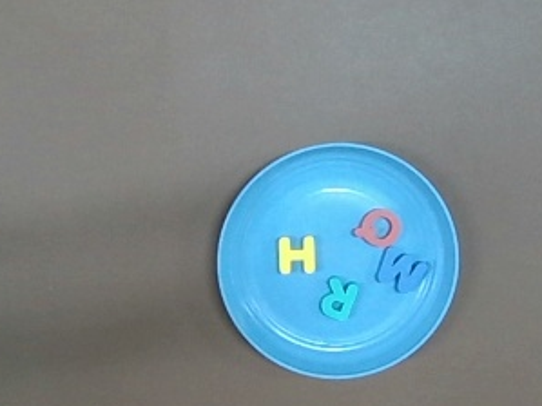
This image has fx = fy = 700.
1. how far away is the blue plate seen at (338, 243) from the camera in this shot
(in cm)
58.9 cm
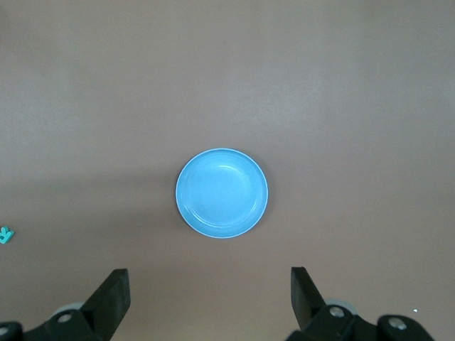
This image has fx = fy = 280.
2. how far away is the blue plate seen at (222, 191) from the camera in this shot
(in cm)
60.7 cm
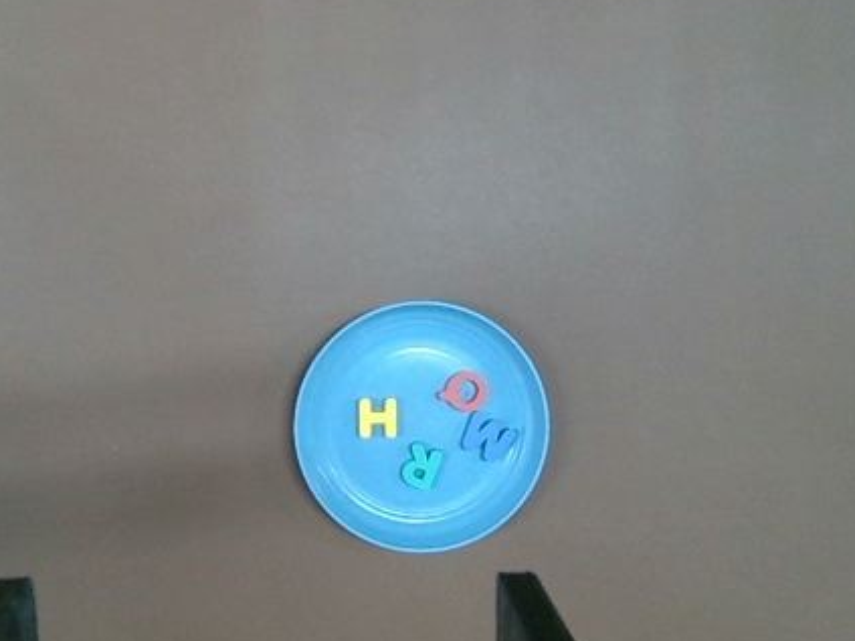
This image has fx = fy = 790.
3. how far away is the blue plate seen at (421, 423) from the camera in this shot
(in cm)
62.3 cm
